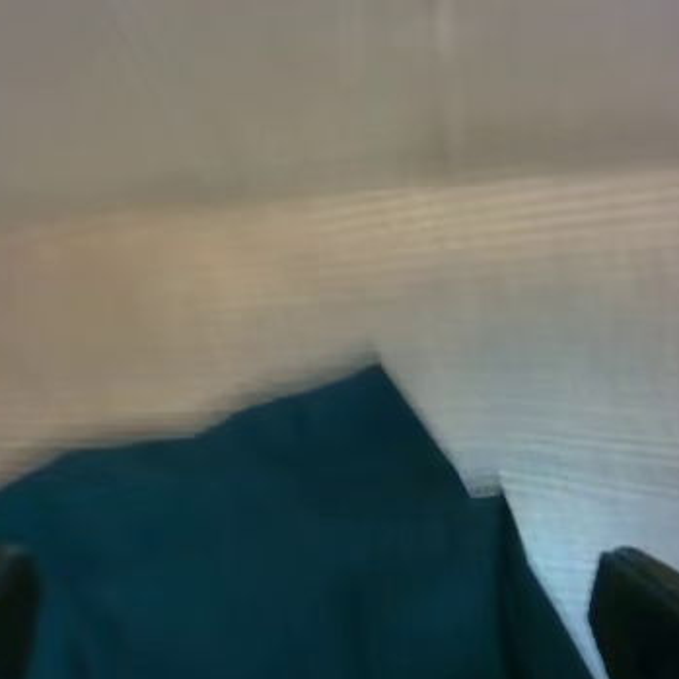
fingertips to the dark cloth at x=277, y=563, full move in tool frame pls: Left 1.7 cm, down 12.7 cm, forward 13.8 cm.
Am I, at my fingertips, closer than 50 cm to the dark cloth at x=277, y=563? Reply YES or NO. YES.
